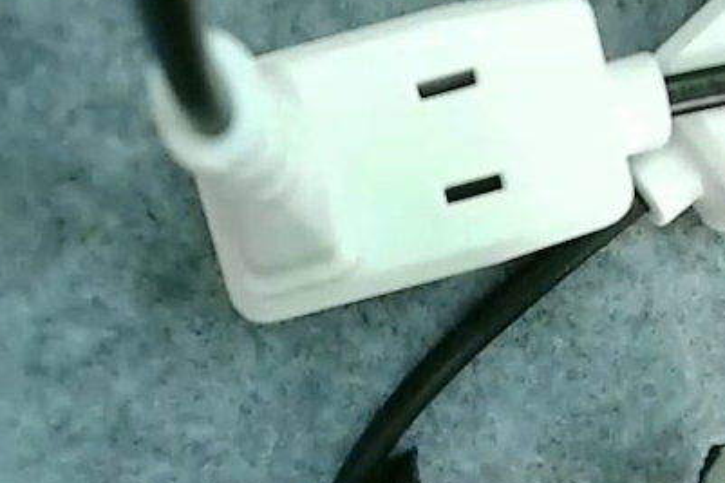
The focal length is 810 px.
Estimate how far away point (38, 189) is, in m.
0.11
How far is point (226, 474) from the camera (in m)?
0.11
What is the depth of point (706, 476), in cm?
11.9
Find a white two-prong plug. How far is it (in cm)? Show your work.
Location: (445, 142)
Opposite edges: (389, 22), (455, 274)
Size in pixels = sqrt((455 - 389)^2 + (274 - 22)^2) = 260 px
True size: about 2.9 cm
Distance from the camera = focal length * true size / size in pixels = 810 * 2.9 / 260 = 9.0 cm
